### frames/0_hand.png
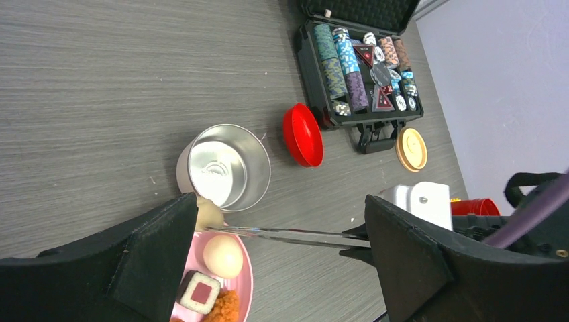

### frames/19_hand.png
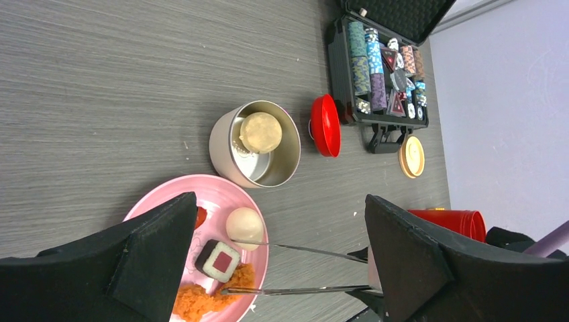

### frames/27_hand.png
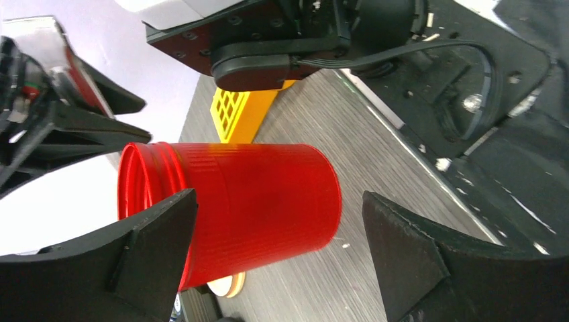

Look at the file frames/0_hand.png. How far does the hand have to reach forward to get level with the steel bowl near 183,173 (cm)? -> ~13.8 cm
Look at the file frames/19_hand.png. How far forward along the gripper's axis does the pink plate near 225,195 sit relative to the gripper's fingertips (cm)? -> ~13.2 cm
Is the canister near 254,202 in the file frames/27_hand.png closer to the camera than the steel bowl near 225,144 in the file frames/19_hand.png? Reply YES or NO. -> YES
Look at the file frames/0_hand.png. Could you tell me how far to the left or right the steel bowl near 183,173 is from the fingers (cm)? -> left 12.2 cm
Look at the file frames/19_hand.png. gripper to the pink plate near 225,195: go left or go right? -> left
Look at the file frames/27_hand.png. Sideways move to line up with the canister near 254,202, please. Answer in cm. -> left 1.7 cm
